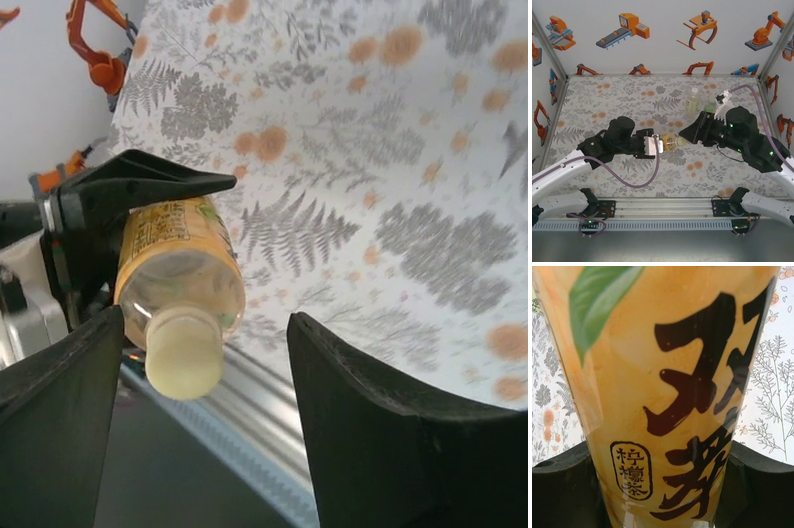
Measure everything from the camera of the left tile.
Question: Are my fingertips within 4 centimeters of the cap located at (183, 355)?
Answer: yes

